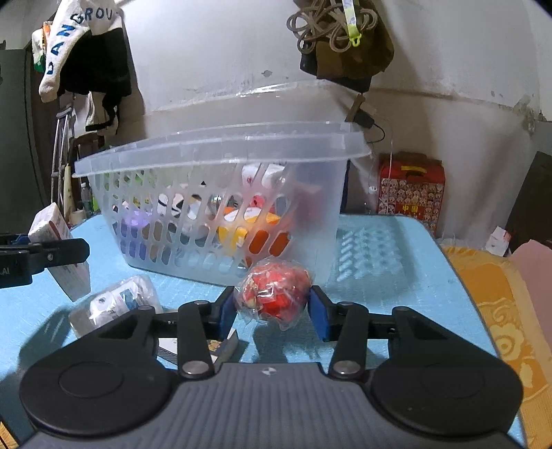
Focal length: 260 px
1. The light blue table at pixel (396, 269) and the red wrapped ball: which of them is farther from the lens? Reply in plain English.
The more distant is the light blue table.
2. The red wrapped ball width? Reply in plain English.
3.5 centimeters, roughly.
